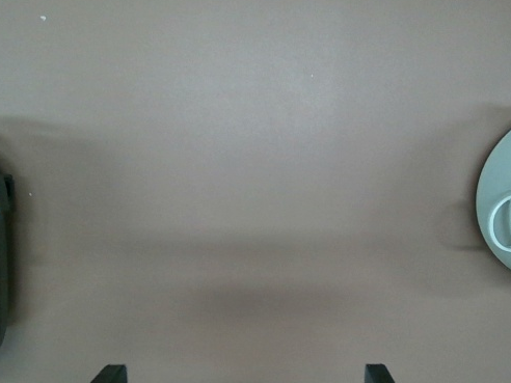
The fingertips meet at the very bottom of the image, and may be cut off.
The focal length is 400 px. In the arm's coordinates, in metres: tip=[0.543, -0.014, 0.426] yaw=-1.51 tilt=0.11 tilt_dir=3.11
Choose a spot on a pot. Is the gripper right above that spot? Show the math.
Pot: pixel (507, 218)
Where the gripper would land: (268, 206)
Gap right in the image ≈ 0.289 m
Gap up in the image ≈ -0.004 m
Image right, in the arm's axes = (cos(yaw), sin(yaw)) = (cos(-1.51), sin(-1.51)) = (0.061, -0.998)
Image up, in the arm's axes = (-sin(yaw), cos(yaw)) = (0.998, 0.061)
Move = gap right × image right + gap up × image up = 0.289 × (0.061, -0.998) + (-0.004) × (0.998, 0.061) = (0.014, -0.289) m
Goal = tip + move = (0.543, -0.014) + (0.014, -0.289) = (0.557, -0.303) m
Distance to move = √(0.014² + (-0.289)²) = 0.289 m
Lined up (within 0.02 m)? 0.289 ≥ 0.02, so no
